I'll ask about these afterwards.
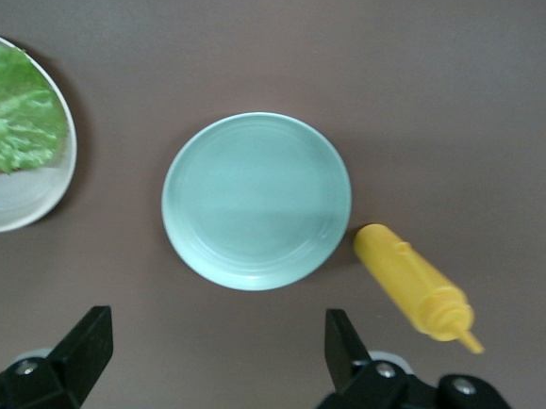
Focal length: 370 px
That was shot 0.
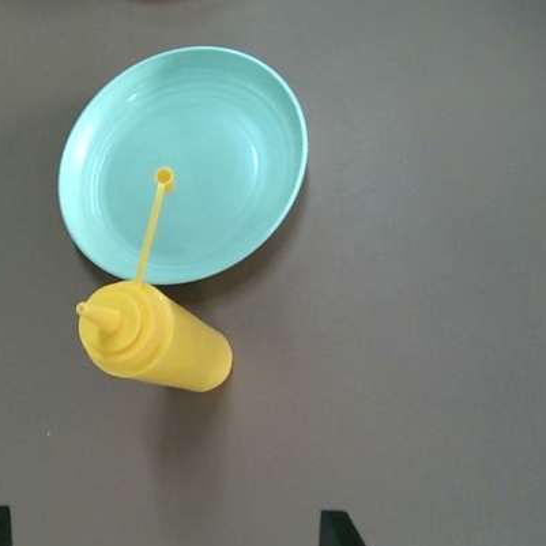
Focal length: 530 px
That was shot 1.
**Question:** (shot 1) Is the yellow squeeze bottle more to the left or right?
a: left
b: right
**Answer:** a: left

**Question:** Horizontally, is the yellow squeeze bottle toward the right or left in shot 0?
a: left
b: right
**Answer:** b: right

